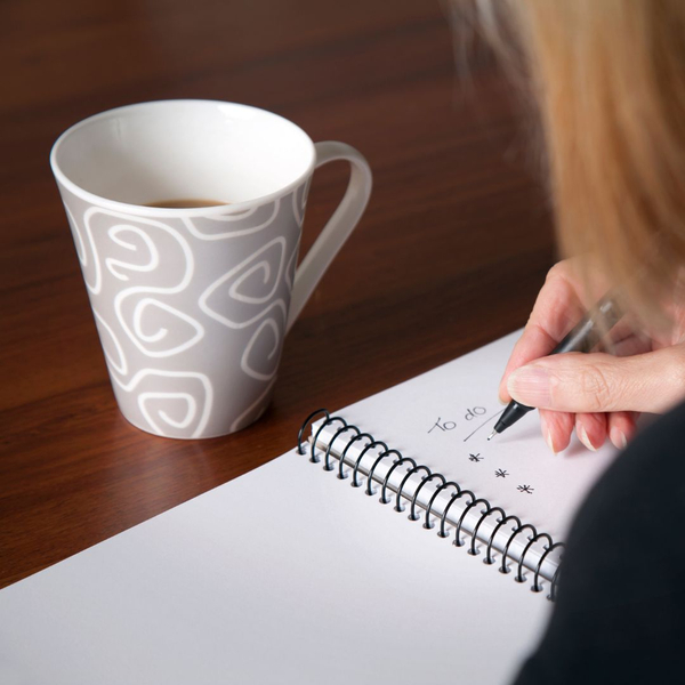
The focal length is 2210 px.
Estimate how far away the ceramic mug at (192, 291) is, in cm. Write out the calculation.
Opposite edges: (209, 100), (209, 437)
Physical size ~ 11.8 cm
Apparent size = 437 - 100 = 337 px
Distance from the camera = focal length * physical size / apparent size = 2210 * 11.8 / 337 = 77.4 cm
